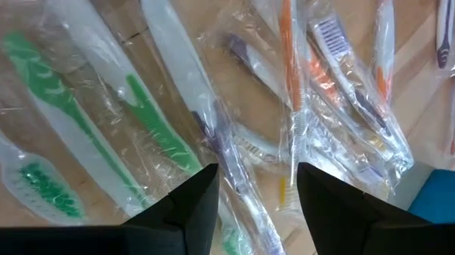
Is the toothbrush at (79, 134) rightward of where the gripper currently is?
no
